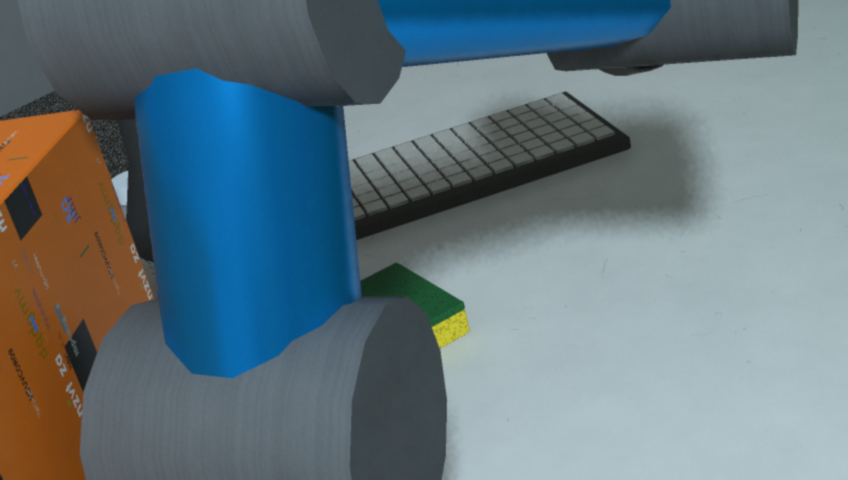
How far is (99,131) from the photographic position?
121.69 inches

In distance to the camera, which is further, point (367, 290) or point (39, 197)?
point (367, 290)

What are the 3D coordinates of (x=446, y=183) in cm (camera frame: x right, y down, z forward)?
(1.9, -4.7, 100.3)

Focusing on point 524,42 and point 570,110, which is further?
point 570,110

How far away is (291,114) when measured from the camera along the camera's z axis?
393 mm

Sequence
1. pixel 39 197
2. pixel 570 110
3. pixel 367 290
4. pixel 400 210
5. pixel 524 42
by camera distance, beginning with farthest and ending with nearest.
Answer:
1. pixel 570 110
2. pixel 400 210
3. pixel 367 290
4. pixel 524 42
5. pixel 39 197

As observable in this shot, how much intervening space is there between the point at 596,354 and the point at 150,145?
44.3cm

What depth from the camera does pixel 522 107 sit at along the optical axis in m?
1.11

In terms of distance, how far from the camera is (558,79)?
3.925ft

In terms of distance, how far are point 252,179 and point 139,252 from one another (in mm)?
399

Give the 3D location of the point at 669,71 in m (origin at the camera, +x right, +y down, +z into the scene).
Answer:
(0.238, -0.164, 1.159)

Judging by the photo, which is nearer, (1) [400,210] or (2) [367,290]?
(2) [367,290]

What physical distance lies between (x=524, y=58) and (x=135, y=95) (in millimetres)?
898

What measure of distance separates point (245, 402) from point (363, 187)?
64.0 cm

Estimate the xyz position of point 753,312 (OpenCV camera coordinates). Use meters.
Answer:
(0.217, 0.048, 0.786)

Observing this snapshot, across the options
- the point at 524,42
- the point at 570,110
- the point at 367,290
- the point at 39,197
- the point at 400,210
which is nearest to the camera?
the point at 39,197

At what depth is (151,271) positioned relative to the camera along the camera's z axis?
0.77 metres

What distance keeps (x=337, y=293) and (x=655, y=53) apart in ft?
0.63

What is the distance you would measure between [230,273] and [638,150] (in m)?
0.68

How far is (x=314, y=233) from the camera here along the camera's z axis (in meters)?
0.40

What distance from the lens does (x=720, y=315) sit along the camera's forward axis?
2.592ft

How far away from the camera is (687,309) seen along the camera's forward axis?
2.636 ft

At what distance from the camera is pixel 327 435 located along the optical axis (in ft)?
1.26
